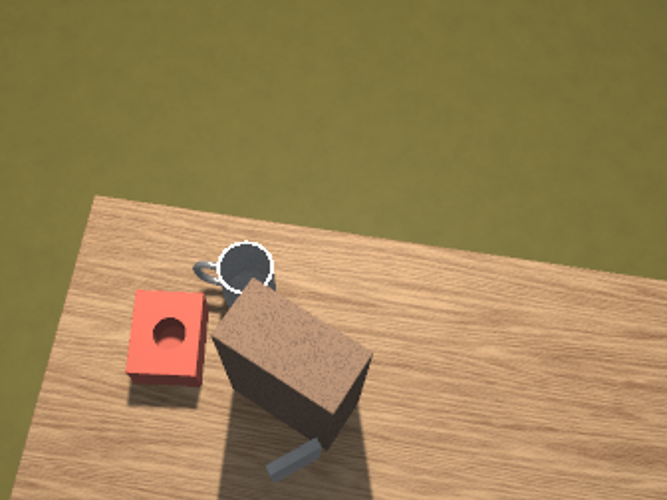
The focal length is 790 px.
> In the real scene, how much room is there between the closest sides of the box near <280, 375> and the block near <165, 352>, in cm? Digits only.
4.0
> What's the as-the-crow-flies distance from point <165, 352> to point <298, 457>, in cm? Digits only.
20.8
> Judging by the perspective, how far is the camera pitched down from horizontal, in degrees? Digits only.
67
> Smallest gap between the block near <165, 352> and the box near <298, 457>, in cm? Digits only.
13.9
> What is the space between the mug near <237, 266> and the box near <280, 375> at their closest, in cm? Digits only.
3.7
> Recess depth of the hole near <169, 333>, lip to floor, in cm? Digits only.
3.7
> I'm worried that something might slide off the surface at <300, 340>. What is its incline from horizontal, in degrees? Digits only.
0
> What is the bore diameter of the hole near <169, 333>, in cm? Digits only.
4.0
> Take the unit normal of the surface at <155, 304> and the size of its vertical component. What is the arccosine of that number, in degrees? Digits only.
0
